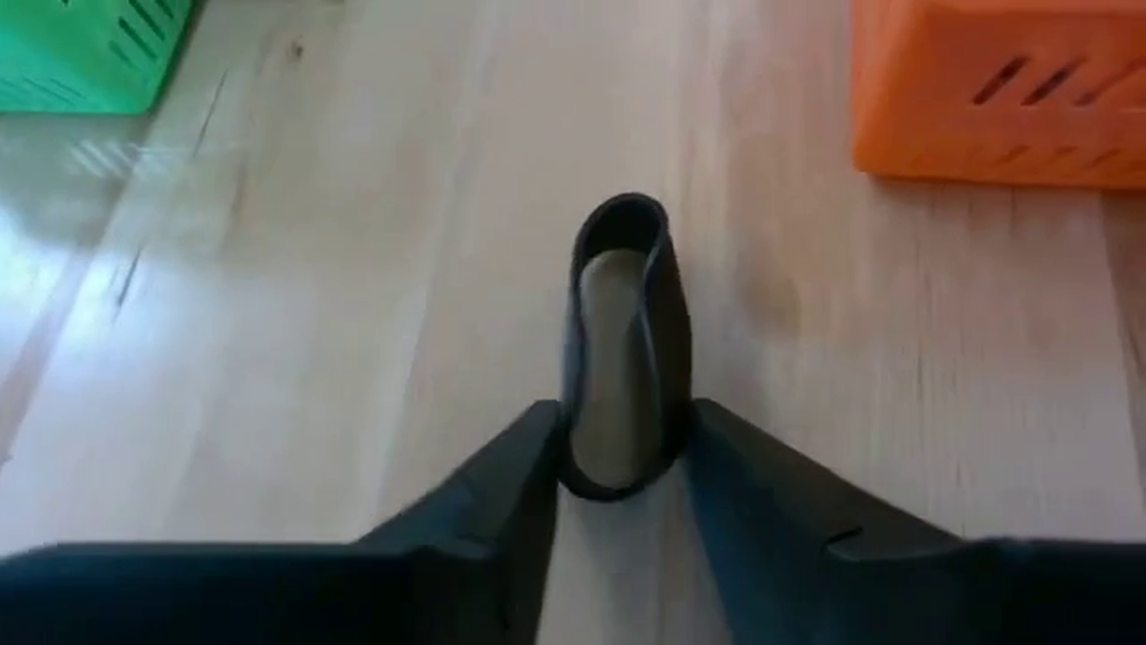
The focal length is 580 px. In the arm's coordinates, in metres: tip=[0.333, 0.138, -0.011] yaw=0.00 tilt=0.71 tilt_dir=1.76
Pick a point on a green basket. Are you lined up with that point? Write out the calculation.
Green basket: pixel (90, 51)
Going straight down, the gripper lands at: (630, 428)
Offset right in the image ≈ -0.117 m
Offset up in the image ≈ 0.083 m
Image right, in the arm's axes = (cos(yaw), sin(yaw)) = (cos(0.00), sin(0.00)) = (1.000, 0.000)
Image up, in the arm's axes = (-sin(yaw), cos(yaw)) = (0.000, 1.000)
Move = offset right × image right + offset up × image up = -0.117 × (1.000, 0.000) + 0.083 × (0.000, 1.000) = (-0.117, 0.083) m
New position = tip + move = (0.333, 0.138) + (-0.117, 0.083) = (0.216, 0.221) m
Length of the move = √((-0.117)² + 0.083²) = 0.143 m
Lined up (within 0.02 m)? 0.143 ≥ 0.02, so no
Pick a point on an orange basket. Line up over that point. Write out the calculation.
Orange basket: pixel (1000, 81)
Going straight down, the gripper lands at: (630, 428)
Offset right in the image ≈ 0.060 m
Offset up in the image ≈ 0.045 m
Image right, in the arm's axes = (cos(yaw), sin(yaw)) = (cos(0.00), sin(0.00)) = (1.000, 0.000)
Image up, in the arm's axes = (-sin(yaw), cos(yaw)) = (0.000, 1.000)
Move = offset right × image right + offset up × image up = 0.060 × (1.000, 0.000) + 0.045 × (0.000, 1.000) = (0.060, 0.045) m
New position = tip + move = (0.333, 0.138) + (0.060, 0.045) = (0.393, 0.183) m
Length of the move = √(0.060² + 0.045²) = 0.075 m
Lined up to begin with (within 0.02 m)? 0.075 ≥ 0.02, so no
